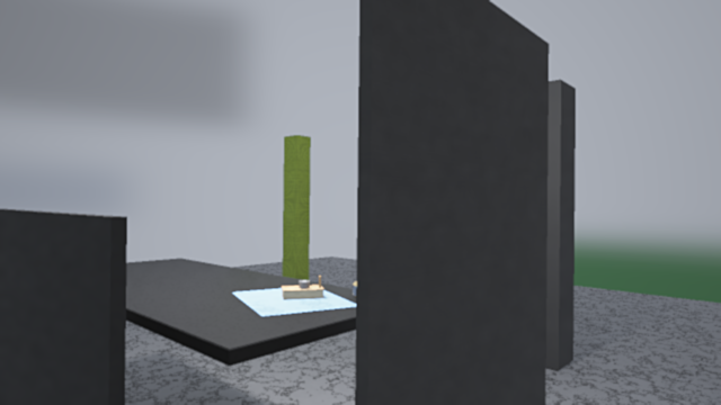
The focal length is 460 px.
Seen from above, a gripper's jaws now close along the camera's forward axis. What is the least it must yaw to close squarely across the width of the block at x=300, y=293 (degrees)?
around 14°
